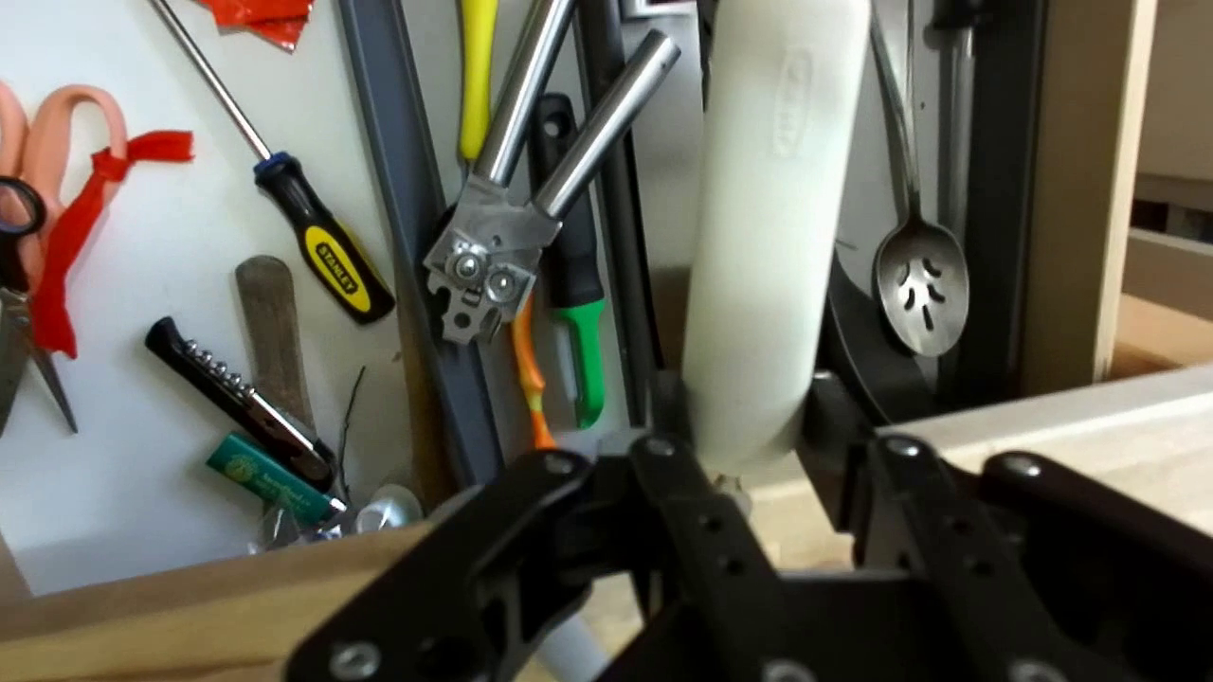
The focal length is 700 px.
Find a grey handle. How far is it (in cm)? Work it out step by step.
Location: (650, 64)
Edges: (544, 213), (668, 38)
Size in the image = sqrt((668 - 544)**2 + (213 - 38)**2) = 214 px
True size ~ 10.0 cm
Depth = focal length * true size / size in the image = 700 * 10.0 / 214 = 32.7 cm
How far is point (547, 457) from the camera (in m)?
0.119
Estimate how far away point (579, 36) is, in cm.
35.3
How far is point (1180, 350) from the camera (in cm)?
37.5
